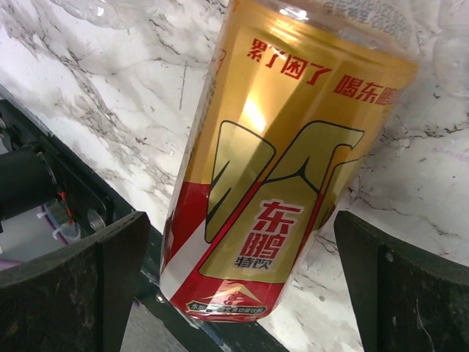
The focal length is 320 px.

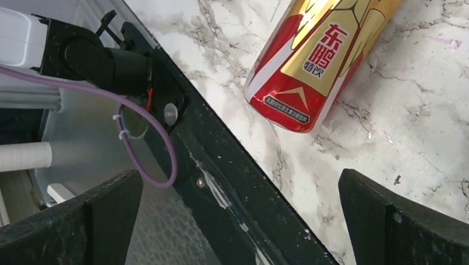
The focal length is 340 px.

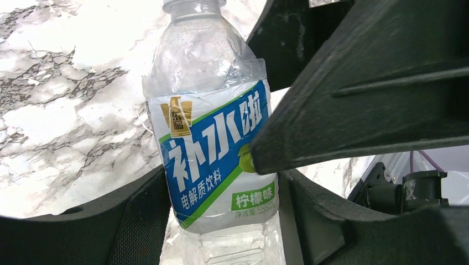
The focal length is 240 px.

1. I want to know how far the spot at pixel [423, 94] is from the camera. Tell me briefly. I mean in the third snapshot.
79mm or so.
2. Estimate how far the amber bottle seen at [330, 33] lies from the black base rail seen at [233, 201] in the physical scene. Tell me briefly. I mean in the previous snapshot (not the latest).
Close to 224mm.
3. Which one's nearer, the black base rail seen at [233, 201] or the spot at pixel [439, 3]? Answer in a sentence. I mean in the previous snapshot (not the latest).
The nearer one is the spot at pixel [439, 3].
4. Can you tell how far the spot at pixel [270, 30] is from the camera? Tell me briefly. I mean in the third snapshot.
158mm from the camera.
